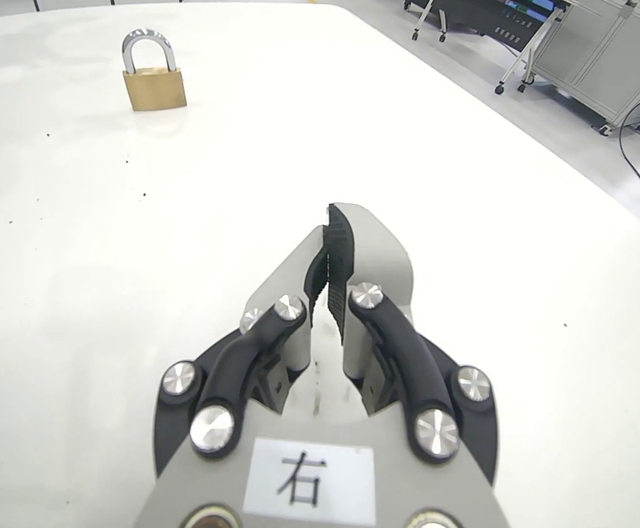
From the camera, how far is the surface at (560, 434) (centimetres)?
15.9 centimetres
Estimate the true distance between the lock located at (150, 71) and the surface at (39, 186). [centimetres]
12.6 centimetres
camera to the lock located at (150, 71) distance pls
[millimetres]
226 millimetres
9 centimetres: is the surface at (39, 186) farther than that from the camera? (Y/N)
Y
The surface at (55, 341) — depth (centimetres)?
14.4 centimetres
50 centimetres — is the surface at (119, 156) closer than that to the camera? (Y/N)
Y
